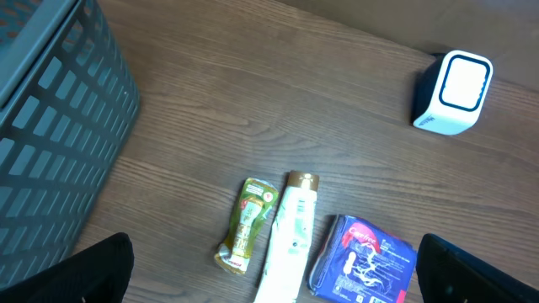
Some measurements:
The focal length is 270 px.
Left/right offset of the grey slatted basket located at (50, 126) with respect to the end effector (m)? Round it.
Something like 0.20 m to the left.
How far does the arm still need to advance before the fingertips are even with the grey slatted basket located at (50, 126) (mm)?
155 mm or so.
